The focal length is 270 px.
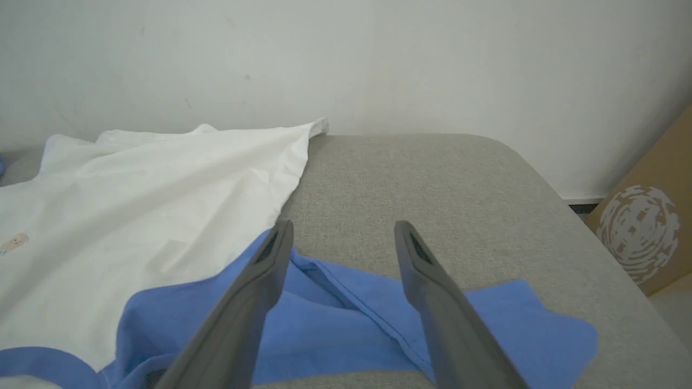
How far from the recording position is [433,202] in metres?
0.302

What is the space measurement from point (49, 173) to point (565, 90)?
2.814 feet

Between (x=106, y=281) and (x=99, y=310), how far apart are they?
2.6 cm

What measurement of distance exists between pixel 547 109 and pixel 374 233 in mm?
548

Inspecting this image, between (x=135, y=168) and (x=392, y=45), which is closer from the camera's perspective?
(x=135, y=168)

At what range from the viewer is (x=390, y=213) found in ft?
0.930

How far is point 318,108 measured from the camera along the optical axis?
53.7cm

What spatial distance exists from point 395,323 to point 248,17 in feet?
1.569

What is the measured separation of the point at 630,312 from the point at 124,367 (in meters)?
0.376

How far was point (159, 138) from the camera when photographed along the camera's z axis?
419 millimetres

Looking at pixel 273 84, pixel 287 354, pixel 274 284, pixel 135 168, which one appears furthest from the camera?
pixel 273 84

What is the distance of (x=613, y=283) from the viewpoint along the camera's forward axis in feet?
0.770

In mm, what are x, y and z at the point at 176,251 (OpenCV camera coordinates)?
(-144, 49, 226)

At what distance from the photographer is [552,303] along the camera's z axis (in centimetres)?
21.6

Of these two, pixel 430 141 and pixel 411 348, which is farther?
pixel 430 141

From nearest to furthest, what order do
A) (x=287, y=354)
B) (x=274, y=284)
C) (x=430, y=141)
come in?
(x=274, y=284) → (x=287, y=354) → (x=430, y=141)

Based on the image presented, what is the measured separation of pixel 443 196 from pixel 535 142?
473 millimetres

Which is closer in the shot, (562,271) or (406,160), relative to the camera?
(562,271)

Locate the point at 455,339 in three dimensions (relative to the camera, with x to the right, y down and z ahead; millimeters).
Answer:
(26, 34, 62)

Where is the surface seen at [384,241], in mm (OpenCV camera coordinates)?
(38, 46, 254)

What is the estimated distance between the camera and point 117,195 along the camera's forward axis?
0.946ft

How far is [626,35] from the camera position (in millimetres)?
452

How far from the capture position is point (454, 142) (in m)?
0.427
